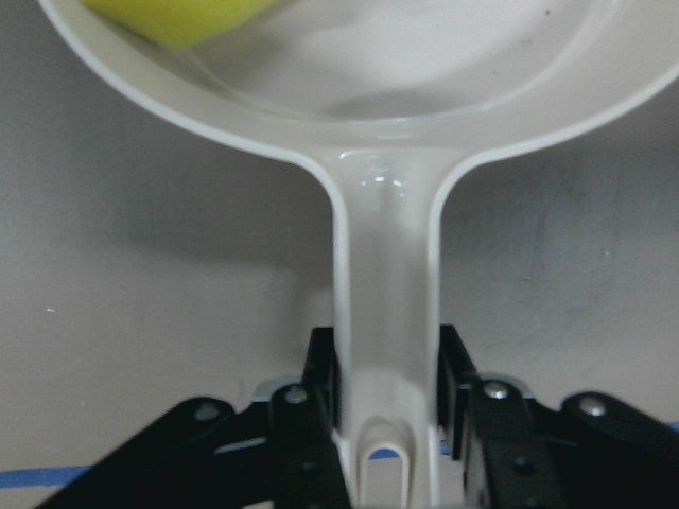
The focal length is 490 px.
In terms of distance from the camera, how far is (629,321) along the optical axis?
0.24 meters

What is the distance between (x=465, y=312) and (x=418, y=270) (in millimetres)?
94

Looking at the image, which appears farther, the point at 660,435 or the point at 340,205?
the point at 340,205

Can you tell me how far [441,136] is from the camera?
15.8cm

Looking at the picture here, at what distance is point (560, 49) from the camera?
0.561 feet

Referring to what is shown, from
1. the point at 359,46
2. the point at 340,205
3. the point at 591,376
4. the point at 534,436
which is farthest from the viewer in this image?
the point at 591,376

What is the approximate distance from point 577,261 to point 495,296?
1.65 inches

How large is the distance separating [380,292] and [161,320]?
116 mm

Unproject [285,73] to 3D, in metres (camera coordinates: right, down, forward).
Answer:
(-0.021, -0.065, 0.177)

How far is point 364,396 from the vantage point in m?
0.15

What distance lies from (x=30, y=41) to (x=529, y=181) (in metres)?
0.21

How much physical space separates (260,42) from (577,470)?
0.528 feet

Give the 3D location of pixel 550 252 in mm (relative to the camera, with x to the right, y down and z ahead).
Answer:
(96, 0, 228)

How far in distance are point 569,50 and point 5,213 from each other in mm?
229

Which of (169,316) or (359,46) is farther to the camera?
(169,316)

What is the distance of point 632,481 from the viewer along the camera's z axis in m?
0.09

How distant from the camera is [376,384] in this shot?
148 mm

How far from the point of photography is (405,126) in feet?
0.56

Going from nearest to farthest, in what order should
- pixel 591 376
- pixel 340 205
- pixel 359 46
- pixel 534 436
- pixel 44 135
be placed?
pixel 534 436
pixel 340 205
pixel 359 46
pixel 44 135
pixel 591 376

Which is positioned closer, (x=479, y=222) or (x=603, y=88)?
(x=603, y=88)

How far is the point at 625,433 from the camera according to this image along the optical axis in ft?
0.31

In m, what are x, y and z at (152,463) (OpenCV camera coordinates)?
(-0.034, 0.038, 0.088)

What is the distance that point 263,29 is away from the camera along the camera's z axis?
0.570ft
